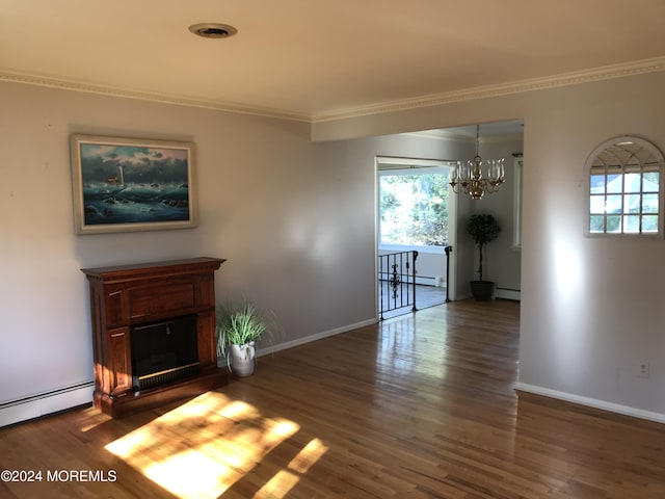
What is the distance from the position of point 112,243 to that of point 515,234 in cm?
588

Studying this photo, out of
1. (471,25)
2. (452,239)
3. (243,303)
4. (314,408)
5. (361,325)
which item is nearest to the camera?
(471,25)

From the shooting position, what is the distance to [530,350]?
4273mm

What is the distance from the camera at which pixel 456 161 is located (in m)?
7.96

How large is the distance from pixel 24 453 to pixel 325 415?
1958 mm

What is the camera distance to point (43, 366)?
3.95 m

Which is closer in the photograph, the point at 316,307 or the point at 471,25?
the point at 471,25

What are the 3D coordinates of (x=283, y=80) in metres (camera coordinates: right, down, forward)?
(-0.37, -1.26, 3.98)

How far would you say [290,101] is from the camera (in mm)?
4828

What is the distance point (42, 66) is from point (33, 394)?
231 cm

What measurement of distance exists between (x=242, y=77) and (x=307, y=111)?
5.20 ft

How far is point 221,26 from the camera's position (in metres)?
2.71

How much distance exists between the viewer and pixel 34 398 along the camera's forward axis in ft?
12.8

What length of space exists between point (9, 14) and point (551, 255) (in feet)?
12.3

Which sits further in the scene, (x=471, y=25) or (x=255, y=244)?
(x=255, y=244)

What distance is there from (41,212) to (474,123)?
3.42 metres

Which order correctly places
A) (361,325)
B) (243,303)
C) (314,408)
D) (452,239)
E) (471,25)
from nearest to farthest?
(471,25)
(314,408)
(243,303)
(361,325)
(452,239)

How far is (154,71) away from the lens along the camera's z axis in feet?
12.0

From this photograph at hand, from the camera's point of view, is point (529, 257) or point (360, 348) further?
point (360, 348)

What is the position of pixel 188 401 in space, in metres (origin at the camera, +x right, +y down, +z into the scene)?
(-1.14, 1.20, 4.22)

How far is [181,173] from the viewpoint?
4621 mm

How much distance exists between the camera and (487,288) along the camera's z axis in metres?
8.00

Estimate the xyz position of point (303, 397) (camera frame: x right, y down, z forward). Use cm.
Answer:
(-23, 118, 425)
